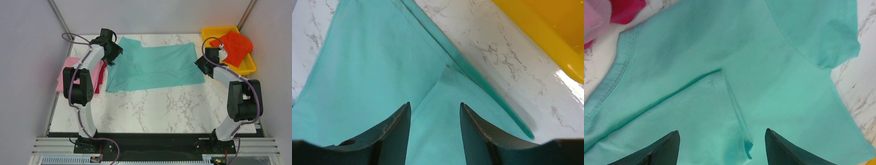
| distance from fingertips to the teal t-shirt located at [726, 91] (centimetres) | 10.0 |
